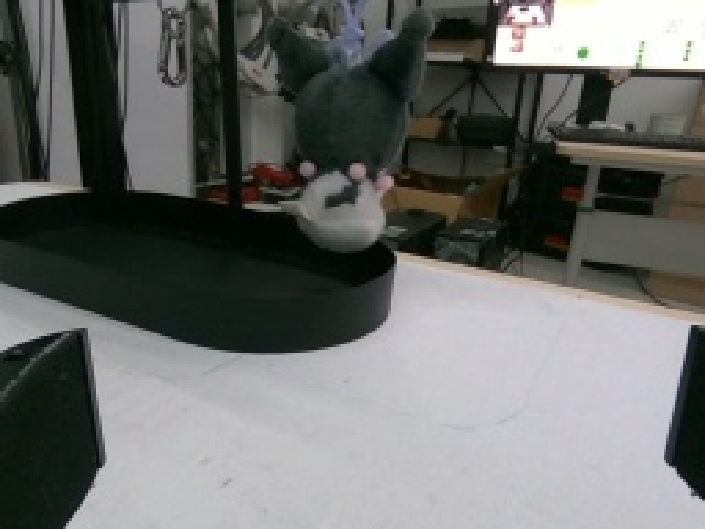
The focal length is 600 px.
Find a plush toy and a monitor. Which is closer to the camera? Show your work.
Plush toy: at (353, 97), depth ≈ 34.1 cm
Monitor: at (568, 34), depth ≈ 149.9 cm
Compare the depths: 34.1 < 149.9
Closer to the camera: plush toy
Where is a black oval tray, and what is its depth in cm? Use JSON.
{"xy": [205, 271], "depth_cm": 40.6}
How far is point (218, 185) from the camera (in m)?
2.846
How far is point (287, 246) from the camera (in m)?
0.431
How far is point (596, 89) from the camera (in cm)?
160.1
